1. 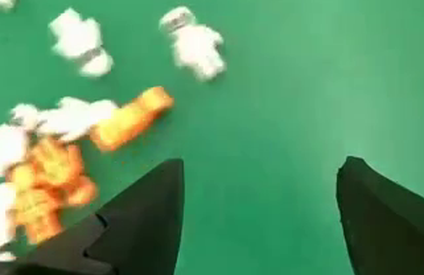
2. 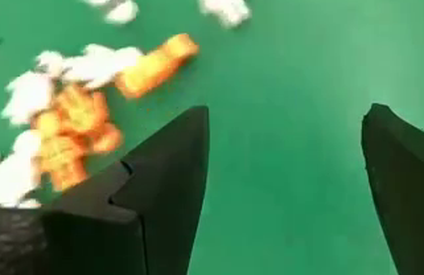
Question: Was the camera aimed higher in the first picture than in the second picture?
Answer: Yes

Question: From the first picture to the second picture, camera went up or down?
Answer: Down

